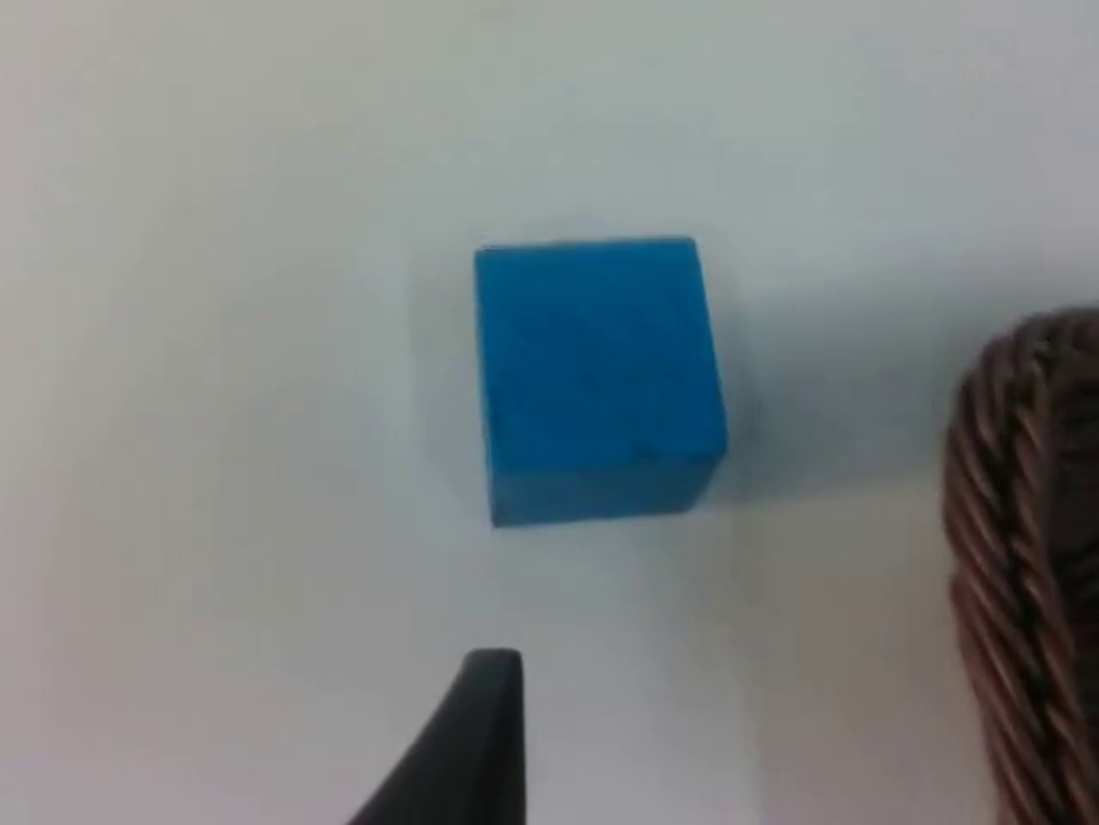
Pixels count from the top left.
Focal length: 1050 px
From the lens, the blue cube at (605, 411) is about 218 mm away.
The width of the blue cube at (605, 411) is 49 mm.
